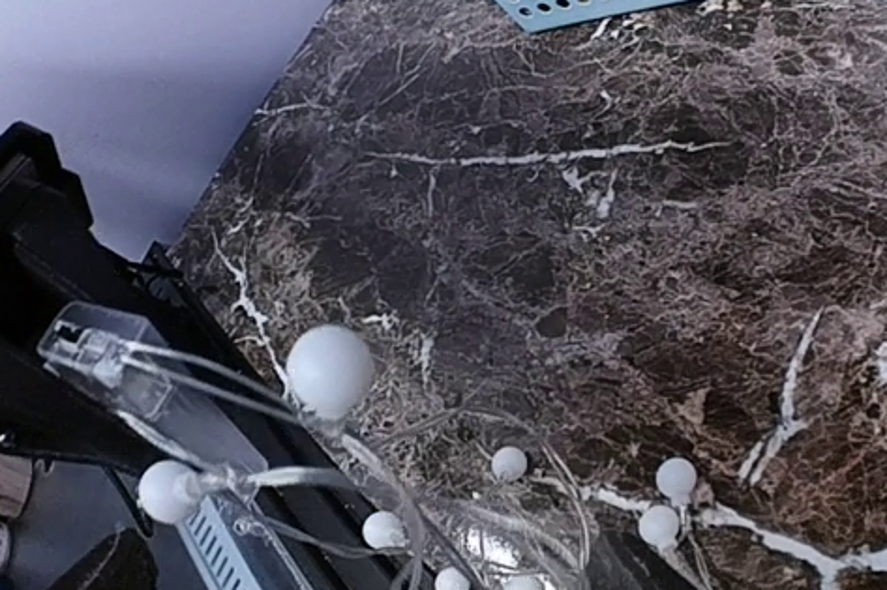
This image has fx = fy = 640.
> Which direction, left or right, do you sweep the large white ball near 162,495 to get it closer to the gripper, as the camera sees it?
right
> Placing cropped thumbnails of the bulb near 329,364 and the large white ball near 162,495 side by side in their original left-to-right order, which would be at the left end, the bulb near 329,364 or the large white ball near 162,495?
the large white ball
